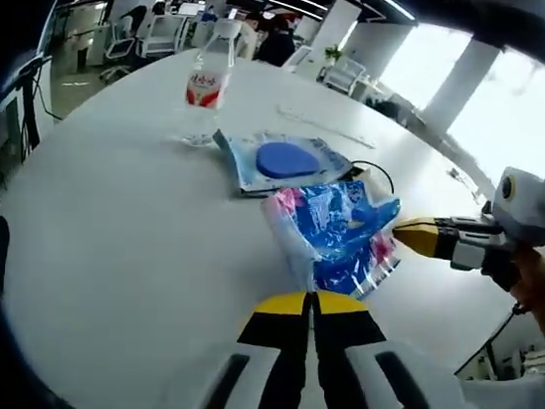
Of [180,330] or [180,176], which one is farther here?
[180,176]

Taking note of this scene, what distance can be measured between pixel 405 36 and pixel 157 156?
4975 millimetres

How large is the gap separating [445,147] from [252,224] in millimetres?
2560

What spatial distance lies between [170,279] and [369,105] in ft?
9.79

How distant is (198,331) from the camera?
0.14 metres

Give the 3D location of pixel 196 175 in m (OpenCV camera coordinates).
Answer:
(-0.095, -0.035, 0.249)

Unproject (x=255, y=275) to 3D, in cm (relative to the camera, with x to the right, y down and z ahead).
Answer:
(-1.8, 6.6, 19.0)

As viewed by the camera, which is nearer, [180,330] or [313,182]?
[180,330]

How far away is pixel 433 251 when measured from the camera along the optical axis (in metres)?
0.15

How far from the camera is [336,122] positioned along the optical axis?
0.56 m

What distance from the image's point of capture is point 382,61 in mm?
3281

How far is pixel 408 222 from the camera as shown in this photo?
187 mm

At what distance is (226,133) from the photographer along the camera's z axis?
331mm

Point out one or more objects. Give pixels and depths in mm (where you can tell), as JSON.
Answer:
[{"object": "white table", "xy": [115, 225]}, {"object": "water bottle", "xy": [204, 82]}, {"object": "blue printed plastic bag", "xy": [334, 231], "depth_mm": 157}, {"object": "clear packet", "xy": [279, 156]}]

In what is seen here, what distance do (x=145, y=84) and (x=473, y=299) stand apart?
2.887ft

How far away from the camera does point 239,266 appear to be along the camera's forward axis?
19.1 cm

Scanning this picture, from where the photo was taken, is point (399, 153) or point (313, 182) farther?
point (399, 153)

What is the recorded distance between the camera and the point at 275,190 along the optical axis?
268 millimetres
